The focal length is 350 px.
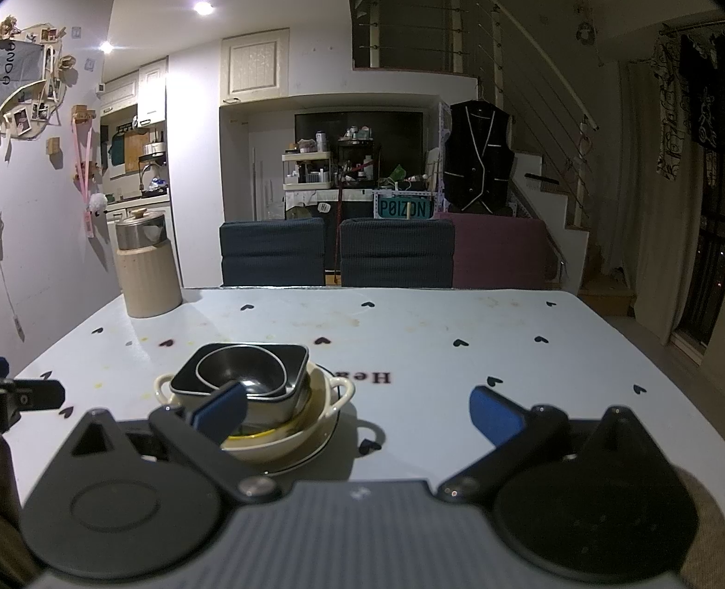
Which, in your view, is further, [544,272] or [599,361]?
[544,272]

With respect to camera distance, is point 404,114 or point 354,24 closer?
point 354,24

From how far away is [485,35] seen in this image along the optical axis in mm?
1516

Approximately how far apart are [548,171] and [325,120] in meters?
1.533

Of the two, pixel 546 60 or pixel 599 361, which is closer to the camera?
pixel 599 361

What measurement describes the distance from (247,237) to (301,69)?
1393 millimetres

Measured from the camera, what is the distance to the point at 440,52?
166.4 cm

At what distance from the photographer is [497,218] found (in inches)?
74.07

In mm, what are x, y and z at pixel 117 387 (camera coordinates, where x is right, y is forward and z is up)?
(-401, 446, -146)

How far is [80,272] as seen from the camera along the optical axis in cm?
102.0

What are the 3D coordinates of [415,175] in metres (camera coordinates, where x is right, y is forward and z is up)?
(0.369, 2.288, 0.831)

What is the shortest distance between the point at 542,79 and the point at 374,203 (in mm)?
1384

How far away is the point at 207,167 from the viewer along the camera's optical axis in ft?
6.869

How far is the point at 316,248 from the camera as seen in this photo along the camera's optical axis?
1.093 metres

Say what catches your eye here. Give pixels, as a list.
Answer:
- flat plate (313,449)

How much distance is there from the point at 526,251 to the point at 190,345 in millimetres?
1928

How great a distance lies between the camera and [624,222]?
211.4 cm

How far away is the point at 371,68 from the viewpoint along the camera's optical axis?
1740mm
